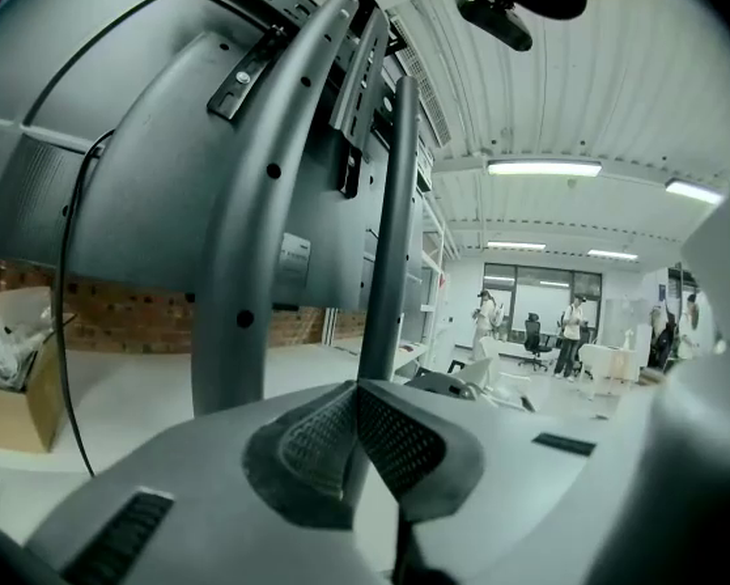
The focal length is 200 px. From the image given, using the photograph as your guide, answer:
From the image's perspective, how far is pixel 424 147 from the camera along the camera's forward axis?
1.480 ft

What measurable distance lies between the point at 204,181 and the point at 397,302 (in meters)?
0.256

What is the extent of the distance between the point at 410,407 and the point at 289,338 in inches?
54.39

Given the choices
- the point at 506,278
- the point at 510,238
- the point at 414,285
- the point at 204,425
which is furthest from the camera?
the point at 506,278

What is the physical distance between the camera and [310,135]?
21.9 cm

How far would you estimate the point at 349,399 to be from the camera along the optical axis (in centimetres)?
10.0

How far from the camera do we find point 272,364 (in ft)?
3.294

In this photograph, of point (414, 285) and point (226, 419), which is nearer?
point (226, 419)

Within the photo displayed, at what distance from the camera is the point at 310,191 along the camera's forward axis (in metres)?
0.231

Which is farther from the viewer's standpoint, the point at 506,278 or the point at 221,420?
the point at 506,278

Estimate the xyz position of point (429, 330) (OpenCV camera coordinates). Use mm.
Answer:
(709, 417, 2115)

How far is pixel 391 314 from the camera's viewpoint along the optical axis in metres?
0.263

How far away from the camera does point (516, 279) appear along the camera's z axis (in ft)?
14.268

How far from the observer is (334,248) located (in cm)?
27.3

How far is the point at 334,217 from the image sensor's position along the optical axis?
27.0 cm

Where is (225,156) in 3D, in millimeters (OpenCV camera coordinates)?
(-133, -131, 140)

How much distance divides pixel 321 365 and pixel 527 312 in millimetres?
5217

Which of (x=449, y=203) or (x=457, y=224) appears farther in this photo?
(x=457, y=224)

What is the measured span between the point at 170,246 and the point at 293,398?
15.1cm

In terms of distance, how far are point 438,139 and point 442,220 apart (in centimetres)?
161.1

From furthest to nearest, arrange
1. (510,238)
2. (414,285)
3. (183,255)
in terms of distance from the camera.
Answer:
(510,238) > (414,285) > (183,255)

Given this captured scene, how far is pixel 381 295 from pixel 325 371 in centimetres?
97.3

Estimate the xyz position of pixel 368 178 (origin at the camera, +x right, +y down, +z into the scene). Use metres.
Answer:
(0.008, -0.216, 0.342)
